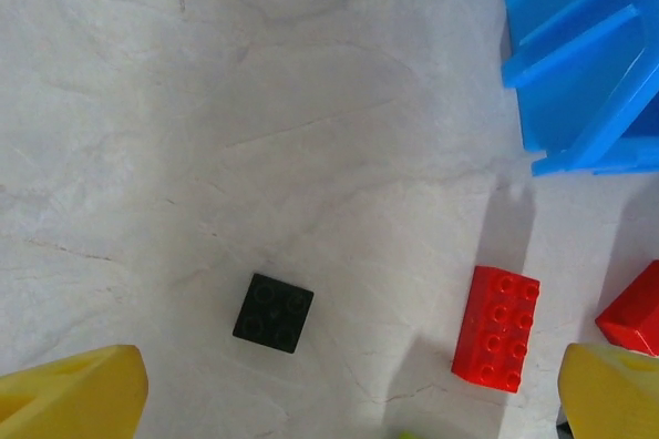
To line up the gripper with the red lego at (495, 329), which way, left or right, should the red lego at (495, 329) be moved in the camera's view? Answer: left
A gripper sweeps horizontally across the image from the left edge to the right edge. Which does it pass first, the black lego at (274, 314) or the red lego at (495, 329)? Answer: the black lego
